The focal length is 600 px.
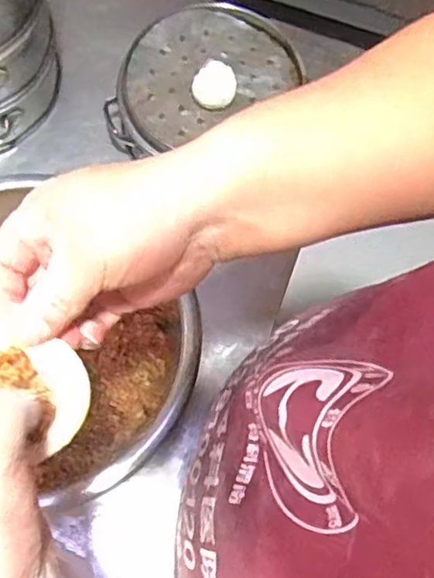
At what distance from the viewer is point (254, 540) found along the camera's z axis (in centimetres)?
26.4

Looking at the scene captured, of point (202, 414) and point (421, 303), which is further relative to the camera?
point (202, 414)

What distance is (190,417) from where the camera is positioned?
57.8cm

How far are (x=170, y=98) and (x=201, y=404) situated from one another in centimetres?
31.4

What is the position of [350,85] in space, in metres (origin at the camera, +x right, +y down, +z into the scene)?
(0.063, -0.097, 0.308)

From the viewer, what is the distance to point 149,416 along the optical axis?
521mm

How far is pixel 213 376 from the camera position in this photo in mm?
598

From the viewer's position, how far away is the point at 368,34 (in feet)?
5.496

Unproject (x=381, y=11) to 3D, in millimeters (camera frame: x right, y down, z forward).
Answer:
(403, -680, 1604)

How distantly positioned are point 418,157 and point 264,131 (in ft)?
0.251

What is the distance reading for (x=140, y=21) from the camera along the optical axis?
2.510ft

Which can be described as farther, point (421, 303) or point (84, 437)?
point (84, 437)

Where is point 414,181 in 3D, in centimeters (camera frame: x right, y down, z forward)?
(9.6, -5.1, 31.1)

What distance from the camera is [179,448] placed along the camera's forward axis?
564 millimetres

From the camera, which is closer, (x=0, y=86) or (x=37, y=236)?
(x=37, y=236)

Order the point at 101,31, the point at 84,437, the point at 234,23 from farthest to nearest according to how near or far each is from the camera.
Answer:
1. the point at 101,31
2. the point at 234,23
3. the point at 84,437

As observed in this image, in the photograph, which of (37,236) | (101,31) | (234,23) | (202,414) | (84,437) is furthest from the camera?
(101,31)

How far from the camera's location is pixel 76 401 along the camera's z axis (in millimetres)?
291

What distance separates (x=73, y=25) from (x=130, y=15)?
7.2cm

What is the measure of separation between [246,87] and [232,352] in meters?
0.273

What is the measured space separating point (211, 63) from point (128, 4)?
8.39 inches

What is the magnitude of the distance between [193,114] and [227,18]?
0.121m

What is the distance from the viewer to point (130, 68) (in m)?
0.640
